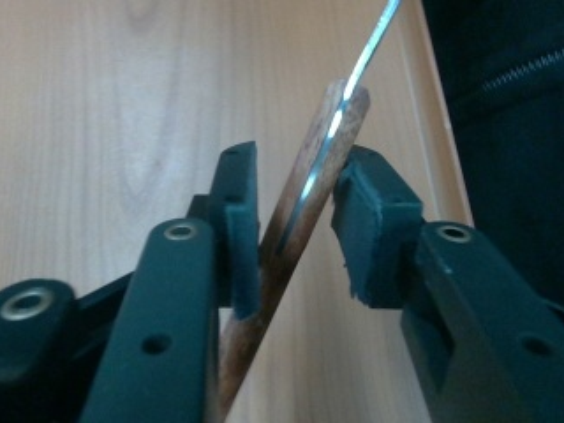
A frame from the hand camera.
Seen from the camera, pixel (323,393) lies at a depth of 5.9 inches.
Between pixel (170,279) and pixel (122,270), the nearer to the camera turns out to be pixel (170,279).
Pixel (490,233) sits 6.9 inches from the camera.
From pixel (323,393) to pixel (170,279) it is 4.4 inches.
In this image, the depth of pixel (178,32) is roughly 7.8 inches.
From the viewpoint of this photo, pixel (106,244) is 6.6 inches away.
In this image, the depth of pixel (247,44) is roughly 7.7 inches.
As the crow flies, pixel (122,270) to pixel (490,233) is 6.5 inches.
